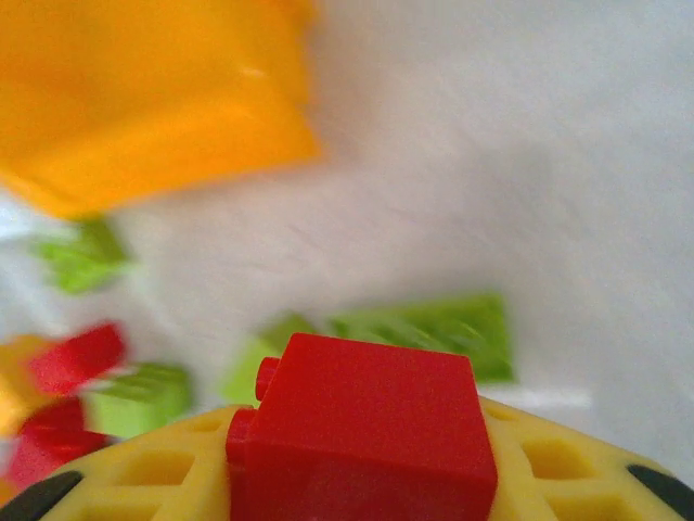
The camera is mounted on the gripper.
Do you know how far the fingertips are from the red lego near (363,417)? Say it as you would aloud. Three centimetres
